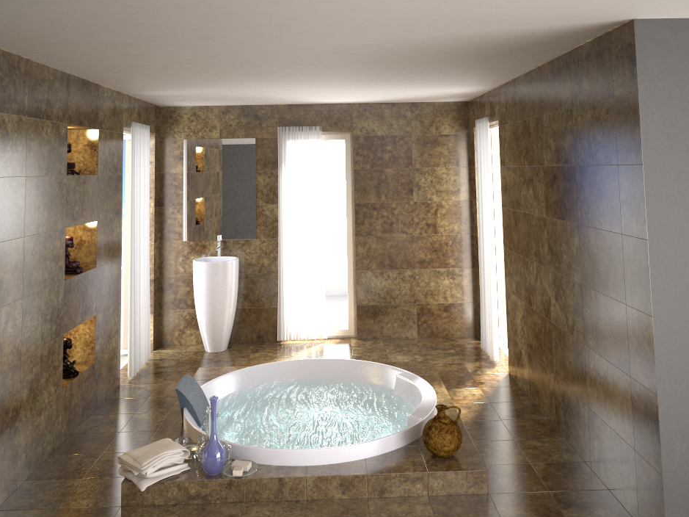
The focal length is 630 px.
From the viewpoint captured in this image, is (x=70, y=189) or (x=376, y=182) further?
(x=376, y=182)

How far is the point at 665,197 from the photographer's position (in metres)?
3.04

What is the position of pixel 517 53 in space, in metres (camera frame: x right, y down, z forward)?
(1.10, -1.27, 3.84)

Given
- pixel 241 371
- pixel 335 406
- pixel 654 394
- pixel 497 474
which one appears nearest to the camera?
pixel 654 394

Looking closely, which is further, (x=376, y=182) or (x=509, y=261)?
(x=376, y=182)

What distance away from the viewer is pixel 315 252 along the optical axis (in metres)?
6.86

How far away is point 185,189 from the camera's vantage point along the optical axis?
6776 millimetres

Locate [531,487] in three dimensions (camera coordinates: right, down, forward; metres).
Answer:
(1.05, 1.24, 3.92)

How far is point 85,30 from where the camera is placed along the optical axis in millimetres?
2973

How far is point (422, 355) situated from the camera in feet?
21.2

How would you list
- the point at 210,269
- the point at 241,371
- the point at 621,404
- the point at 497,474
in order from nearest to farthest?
1. the point at 621,404
2. the point at 497,474
3. the point at 241,371
4. the point at 210,269

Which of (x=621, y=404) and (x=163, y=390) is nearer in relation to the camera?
(x=621, y=404)

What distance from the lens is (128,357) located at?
19.4 feet

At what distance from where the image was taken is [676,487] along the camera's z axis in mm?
3228

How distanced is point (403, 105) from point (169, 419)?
383cm

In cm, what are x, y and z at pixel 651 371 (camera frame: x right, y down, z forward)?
(146, 52, 320)

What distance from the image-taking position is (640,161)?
304cm

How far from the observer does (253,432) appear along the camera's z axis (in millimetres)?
4544

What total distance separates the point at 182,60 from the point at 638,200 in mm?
2754

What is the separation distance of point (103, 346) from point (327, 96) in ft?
9.53

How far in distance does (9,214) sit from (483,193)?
4.08 metres

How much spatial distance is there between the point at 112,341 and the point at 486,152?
367 centimetres

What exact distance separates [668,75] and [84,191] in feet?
13.0
